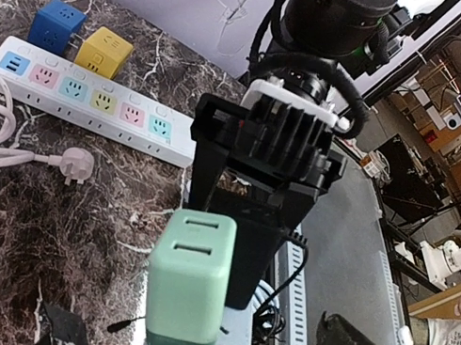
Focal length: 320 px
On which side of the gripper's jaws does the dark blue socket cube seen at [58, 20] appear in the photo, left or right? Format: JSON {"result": "left"}
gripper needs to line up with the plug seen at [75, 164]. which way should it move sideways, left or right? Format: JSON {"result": "left"}
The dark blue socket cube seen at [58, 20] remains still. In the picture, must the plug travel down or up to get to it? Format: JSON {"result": "up"}
